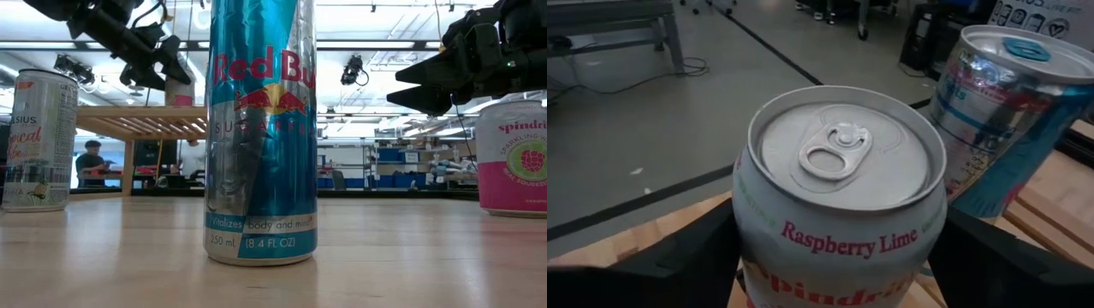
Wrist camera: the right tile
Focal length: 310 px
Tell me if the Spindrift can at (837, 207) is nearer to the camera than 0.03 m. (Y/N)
N
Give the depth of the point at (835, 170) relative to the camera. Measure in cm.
7.9 cm
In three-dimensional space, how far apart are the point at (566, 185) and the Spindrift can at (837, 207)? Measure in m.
1.827 m
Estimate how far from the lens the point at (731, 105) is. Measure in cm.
213.7 cm
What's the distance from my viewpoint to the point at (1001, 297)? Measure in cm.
6.8 cm
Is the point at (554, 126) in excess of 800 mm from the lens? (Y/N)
Y
